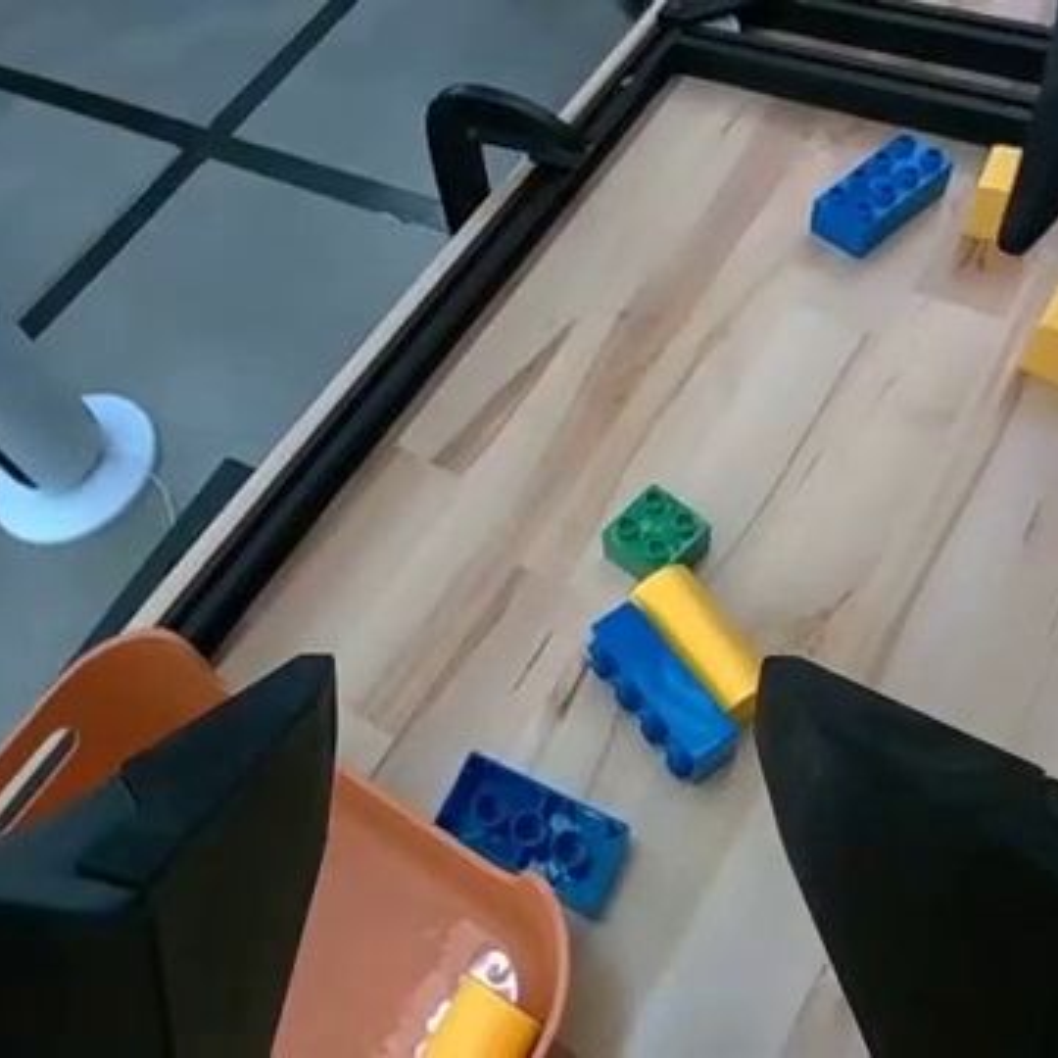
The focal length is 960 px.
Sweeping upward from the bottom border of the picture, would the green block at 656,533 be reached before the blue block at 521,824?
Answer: No.
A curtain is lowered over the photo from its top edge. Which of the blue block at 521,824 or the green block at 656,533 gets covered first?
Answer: The green block.
